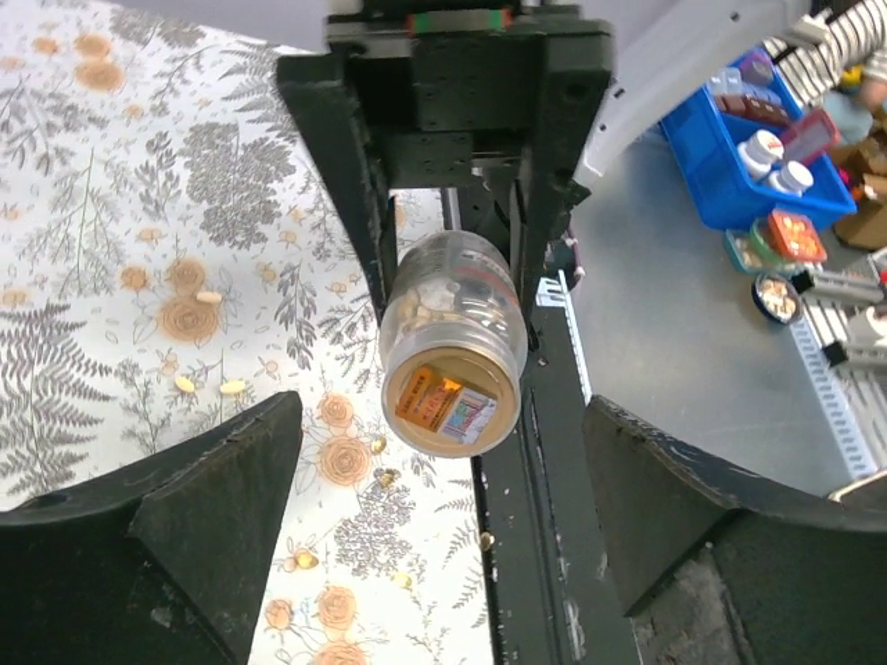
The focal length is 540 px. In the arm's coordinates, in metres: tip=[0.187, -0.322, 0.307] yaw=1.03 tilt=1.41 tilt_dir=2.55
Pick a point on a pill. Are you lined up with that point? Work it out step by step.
Pill: pixel (232, 387)
Where the gripper would land if lowered vertically: (433, 413)
Error right in the picture ≈ -0.077 m
Error up in the picture ≈ 0.123 m
Picture right, in the arm's axes = (cos(yaw), sin(yaw)) = (cos(1.03), sin(1.03)) = (0.515, 0.857)
Picture up, in the arm's axes = (-sin(yaw), cos(yaw)) = (-0.857, 0.515)
Move = error right × picture right + error up × picture up = -0.077 × (0.515, 0.857) + 0.123 × (-0.857, 0.515) = (-0.145, -0.003) m
Goal = tip + move = (0.187, -0.322) + (-0.145, -0.003) = (0.042, -0.325) m
Distance to move = √((-0.145)² + (-0.003)²) = 0.145 m
Lined up (within 0.02 m)? 0.145 ≥ 0.02, so no
